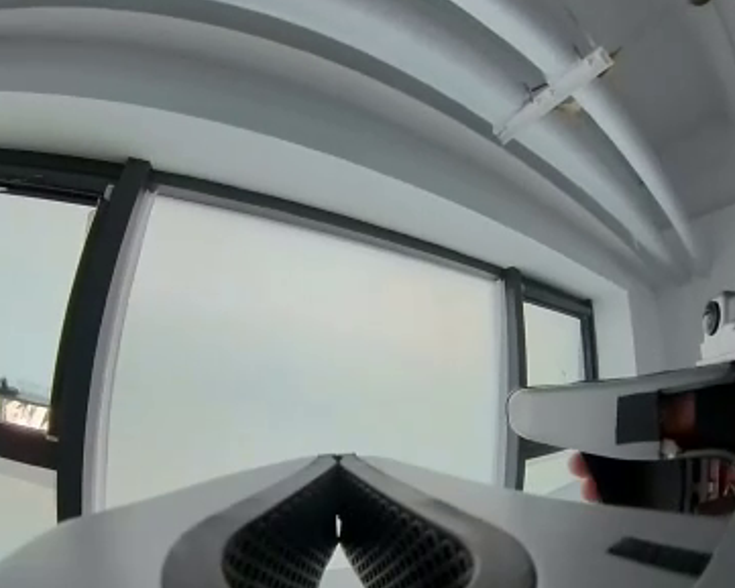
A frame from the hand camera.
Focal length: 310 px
1. Let me know the depth of the point at 178,198. Give it in m.
About 0.865 meters
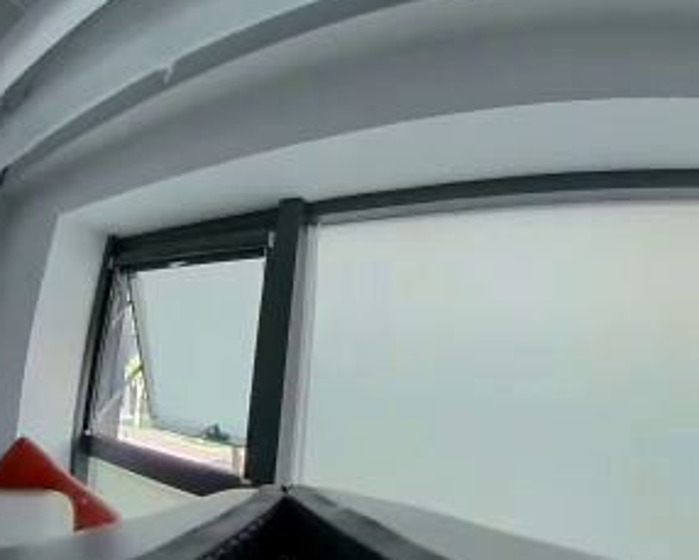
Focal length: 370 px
2. Let me know the depth of the point at 426,228. Give it in m.
About 1.033 meters
